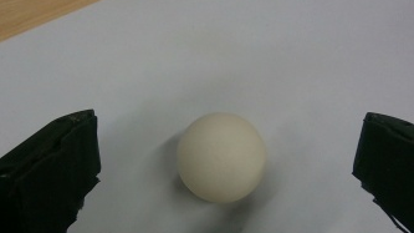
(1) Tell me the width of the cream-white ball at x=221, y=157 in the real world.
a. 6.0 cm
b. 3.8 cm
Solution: b
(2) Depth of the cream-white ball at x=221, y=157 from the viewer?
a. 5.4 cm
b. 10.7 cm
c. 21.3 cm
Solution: b
